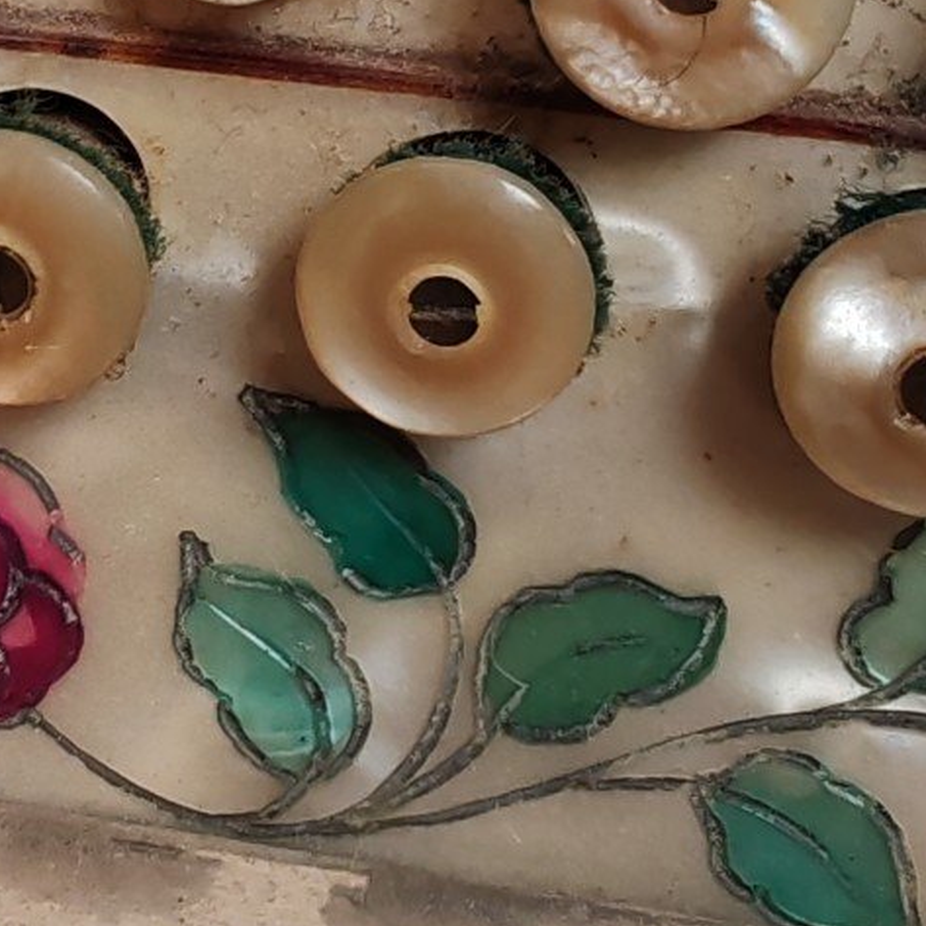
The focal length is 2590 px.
the green leaf inlay located at (271,666) distance to camera (inches) ... 5
